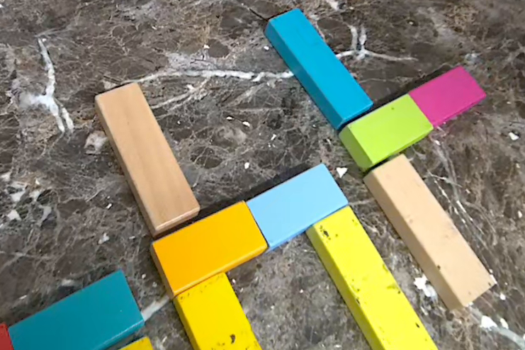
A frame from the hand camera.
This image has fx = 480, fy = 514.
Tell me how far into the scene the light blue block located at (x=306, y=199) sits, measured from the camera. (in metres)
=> About 0.290 m.
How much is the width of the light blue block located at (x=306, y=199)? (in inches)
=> About 1.2 in.
